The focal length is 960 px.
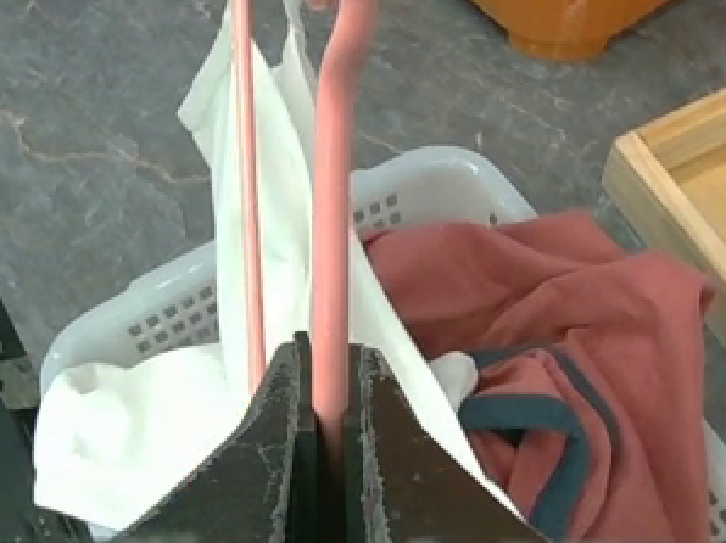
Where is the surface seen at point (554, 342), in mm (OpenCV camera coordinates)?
(88, 32, 444)

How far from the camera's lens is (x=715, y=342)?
0.574 meters

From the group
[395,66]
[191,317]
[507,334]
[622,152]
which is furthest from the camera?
[395,66]

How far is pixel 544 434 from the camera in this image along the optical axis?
1.320 ft

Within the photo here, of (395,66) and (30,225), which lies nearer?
(30,225)

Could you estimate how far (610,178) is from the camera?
2.006ft

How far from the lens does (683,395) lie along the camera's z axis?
0.415 meters

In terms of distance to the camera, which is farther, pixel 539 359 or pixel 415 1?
pixel 415 1

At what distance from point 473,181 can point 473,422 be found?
16.1 cm

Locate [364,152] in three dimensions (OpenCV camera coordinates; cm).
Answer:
(0.1, -8.3, 65.6)

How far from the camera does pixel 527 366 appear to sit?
414mm

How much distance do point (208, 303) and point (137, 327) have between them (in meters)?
0.039

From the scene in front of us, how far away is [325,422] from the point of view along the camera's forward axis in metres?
0.113

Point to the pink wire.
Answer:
[344,137]

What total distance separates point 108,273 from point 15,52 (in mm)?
220

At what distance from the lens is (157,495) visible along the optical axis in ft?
1.417

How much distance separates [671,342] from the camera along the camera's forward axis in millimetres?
415

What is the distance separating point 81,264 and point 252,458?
1.819 ft
